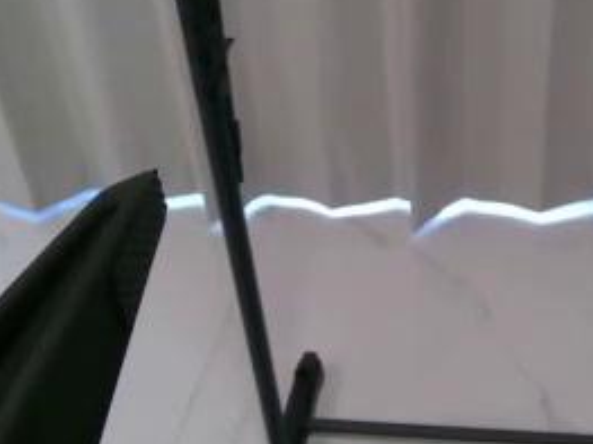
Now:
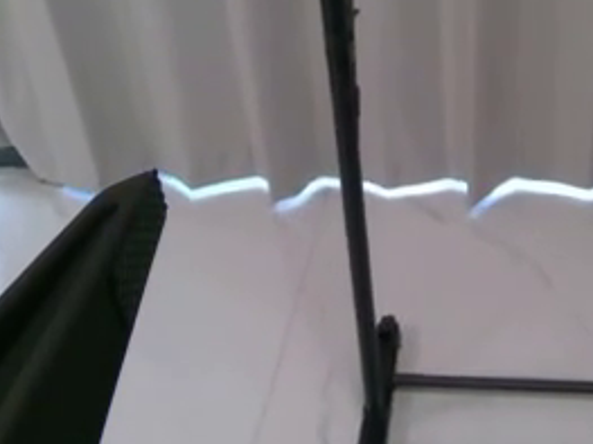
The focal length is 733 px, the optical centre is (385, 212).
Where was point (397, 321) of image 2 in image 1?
[320, 358]
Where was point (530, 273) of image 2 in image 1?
[470, 305]
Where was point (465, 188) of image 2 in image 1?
[410, 209]
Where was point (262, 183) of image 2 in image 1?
[199, 201]
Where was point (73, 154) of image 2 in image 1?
[4, 168]
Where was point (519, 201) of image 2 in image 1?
[467, 224]
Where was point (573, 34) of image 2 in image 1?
[521, 51]
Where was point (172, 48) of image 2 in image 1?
[101, 60]
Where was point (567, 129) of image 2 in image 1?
[517, 149]
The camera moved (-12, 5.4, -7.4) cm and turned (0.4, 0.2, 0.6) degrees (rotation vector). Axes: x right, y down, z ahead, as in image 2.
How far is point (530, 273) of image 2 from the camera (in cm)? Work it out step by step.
In image 1: (470, 305)
Lens distortion: small
With the camera's turn undone = (470, 305) rotated by (-0.4, -0.2, -0.6) degrees = (468, 309)
Shift in x = 468 - 530 = -62 px
Pixels from centre = 468 - 385 = 83 px
Depth = (focal length · move right - pixels from centre · move ahead) / shift = (733 · (-12) - 83 · (-7.4)) / (-62) = (-8796 - (-614.2)) / (-62) = -8181.8 / (-62) = 132.0 cm
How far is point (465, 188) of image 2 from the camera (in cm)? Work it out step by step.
In image 1: (410, 209)
Lens distortion: small
With the camera's turn undone = (410, 209) rotated by (-0.4, -0.2, -0.6) degrees = (407, 214)
Shift in x = 407 - 465 = -58 px
Pixels from centre = 407 - 385 = 22 px
Depth = (focal length · move right - pixels from centre · move ahead) / shift = (733 · (-12) - 22 · (-7.4)) / (-58) = (-8796 - (-162.8)) / (-58) = -8633.2 / (-58) = 148.8 cm
